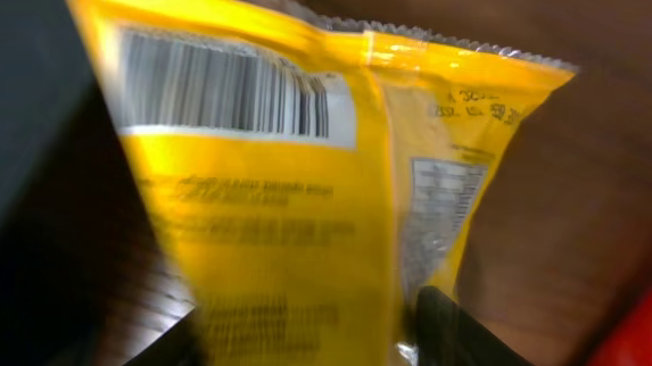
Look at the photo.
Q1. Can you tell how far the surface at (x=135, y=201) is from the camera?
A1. It's 128 mm away.

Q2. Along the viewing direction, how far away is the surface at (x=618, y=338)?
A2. I'd say 123 mm.

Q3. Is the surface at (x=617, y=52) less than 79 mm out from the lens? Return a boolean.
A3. False

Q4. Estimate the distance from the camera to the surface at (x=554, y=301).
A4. Roughly 133 mm from the viewpoint.

